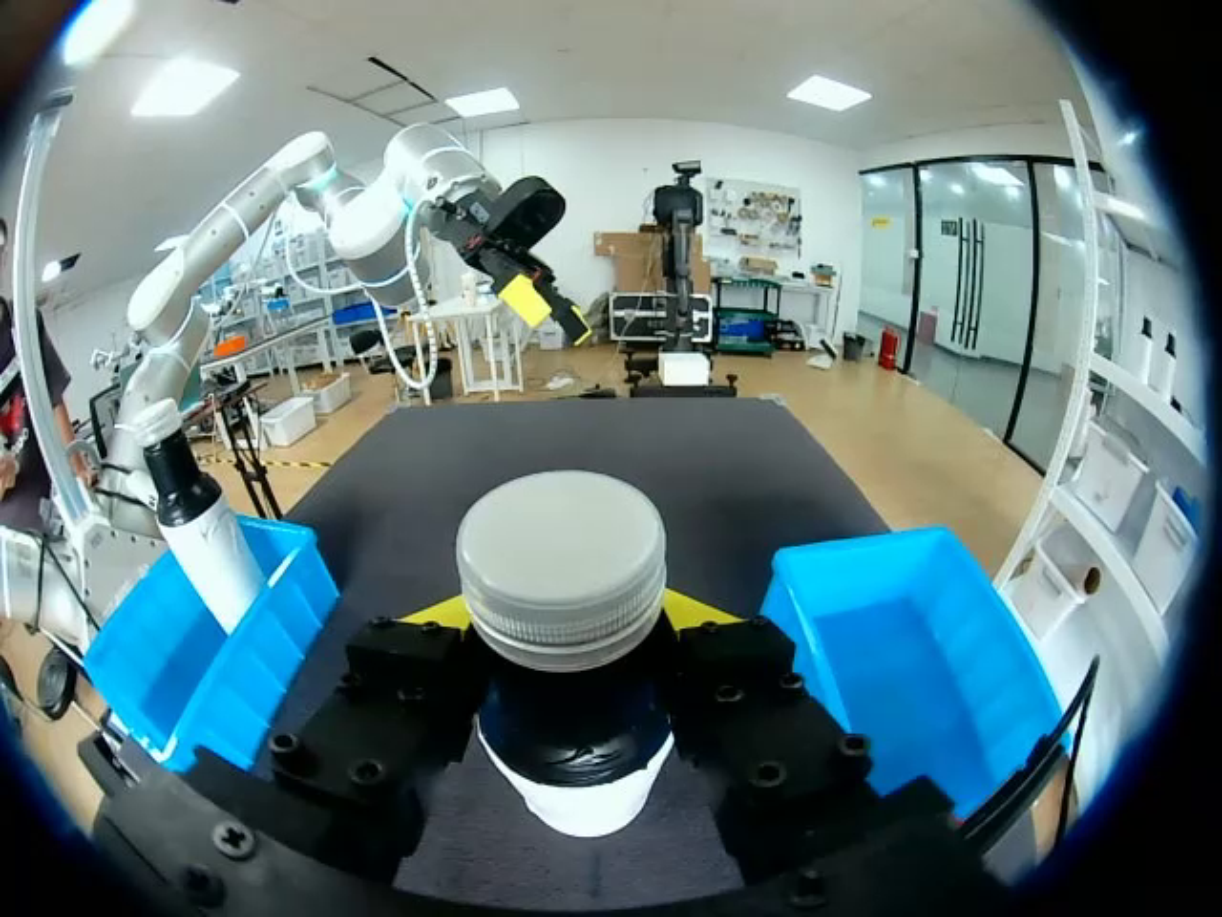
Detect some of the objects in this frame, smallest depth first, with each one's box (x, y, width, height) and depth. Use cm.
1. white storage bin: [262, 395, 55, 52], 224.8 cm
2. white storage bin: [311, 373, 40, 42], 266.7 cm
3. white table: [405, 294, 118, 107], 289.9 cm
4. red fire extinguisher: [878, 327, 21, 44], 323.6 cm
5. cardboard box: [594, 231, 116, 63], 351.4 cm
6. white pegboard: [705, 176, 97, 84], 359.1 cm
7. blue plastic bin: [332, 302, 65, 25], 368.2 cm
8. white storage bin: [537, 319, 28, 31], 399.1 cm

